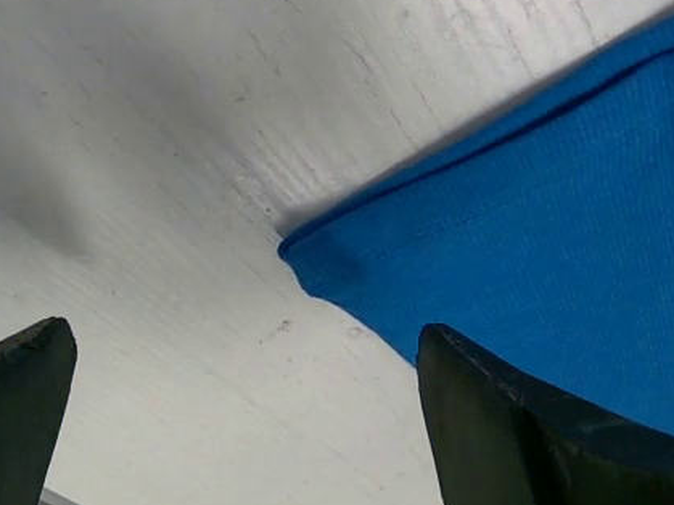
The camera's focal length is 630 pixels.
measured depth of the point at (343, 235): 16.5 cm.
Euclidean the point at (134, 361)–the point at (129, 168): 6.8 cm.
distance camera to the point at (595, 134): 15.5 cm.
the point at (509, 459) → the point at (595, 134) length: 9.0 cm.
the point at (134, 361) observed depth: 18.6 cm.
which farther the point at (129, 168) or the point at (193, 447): The point at (193, 447).
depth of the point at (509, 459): 9.5 cm.
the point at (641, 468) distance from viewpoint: 6.6 cm.
